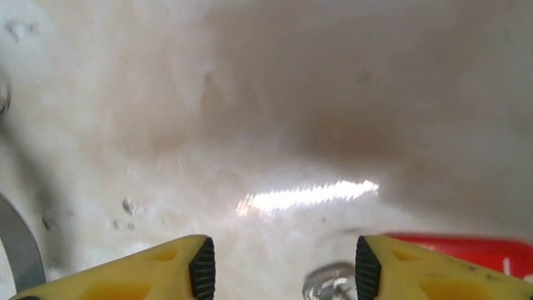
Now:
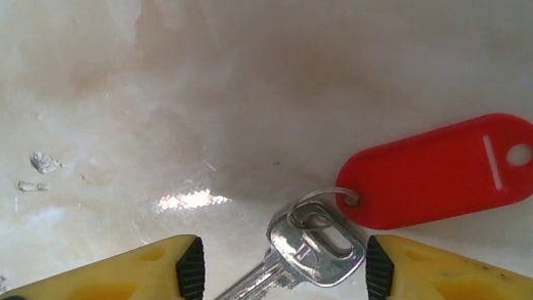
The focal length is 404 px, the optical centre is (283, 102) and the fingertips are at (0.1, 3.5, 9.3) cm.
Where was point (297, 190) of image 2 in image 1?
[339, 245]
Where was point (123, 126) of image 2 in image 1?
[193, 182]
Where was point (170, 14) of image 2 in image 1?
[227, 93]
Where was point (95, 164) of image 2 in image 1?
[172, 211]
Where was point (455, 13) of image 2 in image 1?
[482, 95]
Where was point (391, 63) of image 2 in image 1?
[422, 139]
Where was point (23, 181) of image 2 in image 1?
[117, 220]
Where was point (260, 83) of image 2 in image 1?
[305, 152]
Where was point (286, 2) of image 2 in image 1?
[325, 85]
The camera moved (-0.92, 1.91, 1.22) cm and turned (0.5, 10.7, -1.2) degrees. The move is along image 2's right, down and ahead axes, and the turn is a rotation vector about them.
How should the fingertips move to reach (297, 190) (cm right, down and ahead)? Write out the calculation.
In image 1: (339, 245)
Lens distortion: small
Without the rotation = (339, 245) rotated by (-0.5, -10.7, 1.2) degrees = (260, 248)
Disparity in y = 248 - 190 = 58 px
Pixels from centre = 248 - 102 = 146 px
Depth = (focal length * move down - pixels from centre * move ahead) / disparity = (404 * 1.91 - 146 * 1.22) / 58 = (771.64 - 178.12) / 58 = 593.52 / 58 = 10.2 cm
Right of the camera = (x - centre x) * depth / focal length = (297 - 283) * 10.2 / 404 = 0.4 cm
Down from the camera = (y - centre y) * depth / focal length = (190 - 102) * 10.2 / 404 = 2.2 cm
Offset = (right, down, depth) - fingertips = (0.4, 2.2, 10.2) - (0.1, 3.5, 9.3) = (0.3, -1.3, 0.9) cm
If I closed now, would that point be between the fingertips? maybe
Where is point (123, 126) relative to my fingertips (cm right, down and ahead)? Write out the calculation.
In image 1: (193, 182)
Lens distortion: small
Without the rotation = (193, 182) rotated by (-0.5, -10.7, 1.2) degrees = (107, 188)
Disparity in y = 188 - 126 = 62 px
Pixels from centre = 188 - 102 = 86 px
Depth = (focal length * move down - pixels from centre * move ahead) / disparity = (404 * 1.91 - 86 * 1.22) / 62 = (771.64 - 104.92) / 62 = 666.72 / 62 = 10.8 cm
Right of the camera = (x - centre x) * depth / focal length = (123 - 283) * 10.8 / 404 = -4.3 cm
Down from the camera = (y - centre y) * depth / focal length = (126 - 102) * 10.8 / 404 = 0.6 cm
Offset = (right, down, depth) - fingertips = (-4.3, 0.6, 10.8) - (0.1, 3.5, 9.3) = (-4.4, -2.9, 1.5) cm
If I closed now, would that point be between the fingertips? no
